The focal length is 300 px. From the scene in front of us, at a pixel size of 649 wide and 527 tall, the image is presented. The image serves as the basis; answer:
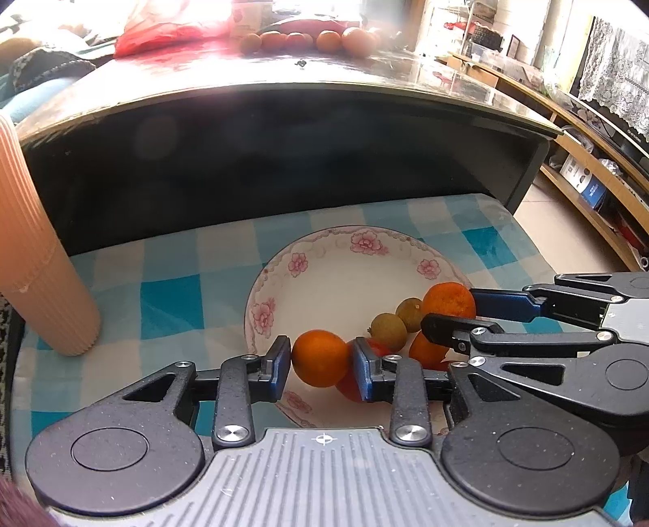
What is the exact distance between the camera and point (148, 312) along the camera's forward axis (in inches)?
8.68

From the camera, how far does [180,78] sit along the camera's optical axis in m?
0.189

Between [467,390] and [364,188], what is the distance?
0.261 metres

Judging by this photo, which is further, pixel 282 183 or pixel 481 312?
pixel 282 183

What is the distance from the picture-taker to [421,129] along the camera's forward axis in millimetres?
261

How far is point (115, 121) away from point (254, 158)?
0.122m

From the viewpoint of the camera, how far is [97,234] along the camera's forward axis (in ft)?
0.775

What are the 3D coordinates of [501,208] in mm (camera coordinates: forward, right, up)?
(365, 249, 91)

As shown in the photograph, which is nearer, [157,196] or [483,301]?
[483,301]

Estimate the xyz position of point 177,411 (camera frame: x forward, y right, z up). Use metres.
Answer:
(0.066, -0.037, -0.035)

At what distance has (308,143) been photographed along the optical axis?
0.242 metres

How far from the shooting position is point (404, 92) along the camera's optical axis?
8.48 inches

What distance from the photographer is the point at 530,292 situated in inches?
5.99

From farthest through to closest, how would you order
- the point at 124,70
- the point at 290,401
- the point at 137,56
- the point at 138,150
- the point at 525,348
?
the point at 137,56 > the point at 124,70 > the point at 138,150 > the point at 290,401 > the point at 525,348

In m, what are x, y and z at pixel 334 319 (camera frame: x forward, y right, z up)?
(0.232, 0.008, -0.035)

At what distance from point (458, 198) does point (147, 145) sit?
348mm

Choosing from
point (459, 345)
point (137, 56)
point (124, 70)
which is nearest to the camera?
point (459, 345)

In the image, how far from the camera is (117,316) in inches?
8.37

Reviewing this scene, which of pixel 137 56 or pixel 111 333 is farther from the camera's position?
pixel 137 56

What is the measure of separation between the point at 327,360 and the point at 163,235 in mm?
220

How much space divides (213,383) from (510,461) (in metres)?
0.088

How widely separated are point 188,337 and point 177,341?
0.033 ft

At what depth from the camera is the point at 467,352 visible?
140mm
